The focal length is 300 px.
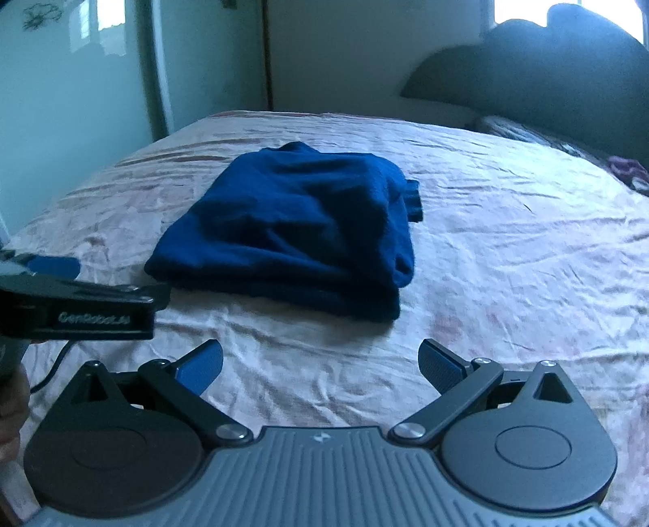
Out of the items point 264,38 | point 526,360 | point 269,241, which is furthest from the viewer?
point 264,38

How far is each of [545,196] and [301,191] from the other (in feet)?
1.224

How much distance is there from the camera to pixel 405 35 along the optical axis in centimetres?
111.5

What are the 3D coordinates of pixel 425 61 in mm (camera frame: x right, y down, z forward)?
(494, -1042, 1165)

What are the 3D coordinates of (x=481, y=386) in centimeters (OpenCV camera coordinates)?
(4.4, 3.2, 7.4)

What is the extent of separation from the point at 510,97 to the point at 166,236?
159.3 cm

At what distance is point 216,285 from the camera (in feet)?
0.713

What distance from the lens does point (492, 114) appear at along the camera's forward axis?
119.1cm

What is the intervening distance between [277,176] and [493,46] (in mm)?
1479

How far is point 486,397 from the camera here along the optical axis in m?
0.074

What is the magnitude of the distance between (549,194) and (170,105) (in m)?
1.177

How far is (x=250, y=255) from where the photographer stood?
22.0cm

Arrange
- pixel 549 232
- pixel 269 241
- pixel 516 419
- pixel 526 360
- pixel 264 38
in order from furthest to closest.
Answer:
pixel 264 38, pixel 549 232, pixel 269 241, pixel 526 360, pixel 516 419

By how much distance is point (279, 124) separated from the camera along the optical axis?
64.5 centimetres

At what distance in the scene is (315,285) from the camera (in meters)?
0.208

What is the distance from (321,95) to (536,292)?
161.6cm

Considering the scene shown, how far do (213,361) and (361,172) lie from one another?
0.214 metres

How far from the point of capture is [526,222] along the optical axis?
0.990 feet

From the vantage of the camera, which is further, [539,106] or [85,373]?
[539,106]

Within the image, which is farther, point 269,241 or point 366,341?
point 269,241

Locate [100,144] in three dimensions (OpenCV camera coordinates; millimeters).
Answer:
(-731, -417, 716)

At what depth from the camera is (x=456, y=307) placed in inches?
8.19
